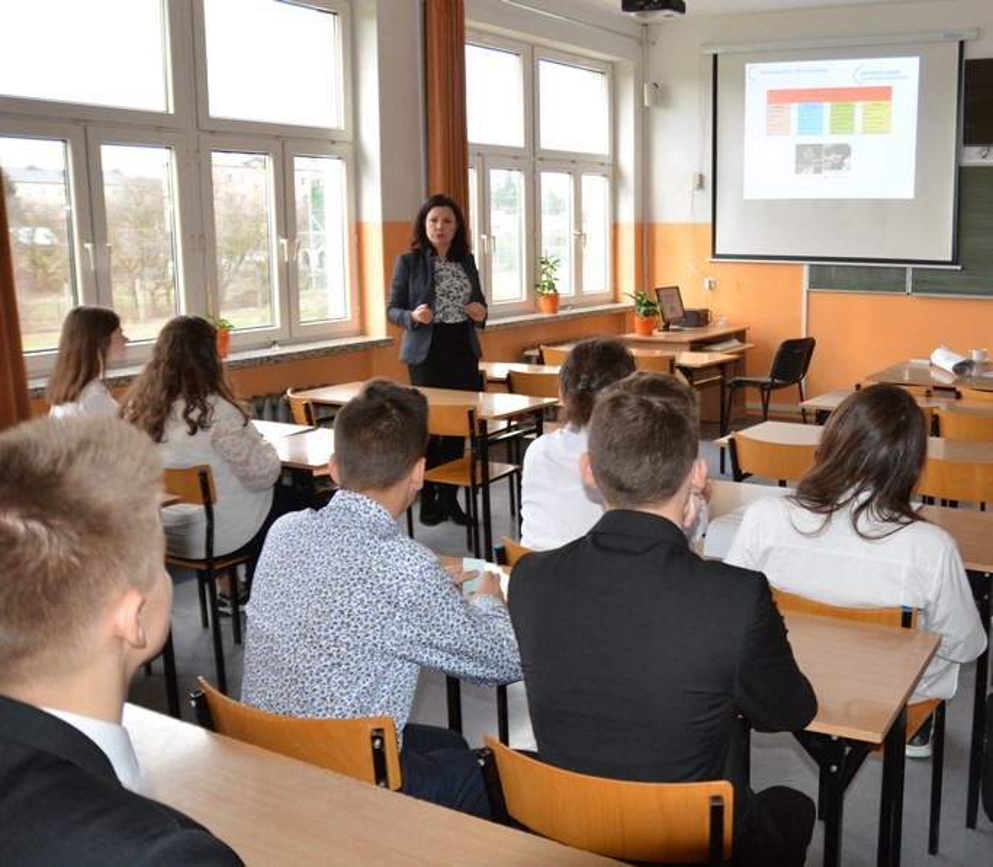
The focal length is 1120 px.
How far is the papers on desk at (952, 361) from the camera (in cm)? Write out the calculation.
Opposite edges: (931, 353), (972, 372)
Actual size ~ 24.2 cm
Size in the image = sqrt((972 - 931)**2 + (372 - 353)**2) = 45 px
Depth = focal length * actual size / size in the image = 1120 * 24.2 / 45 = 602.3 cm
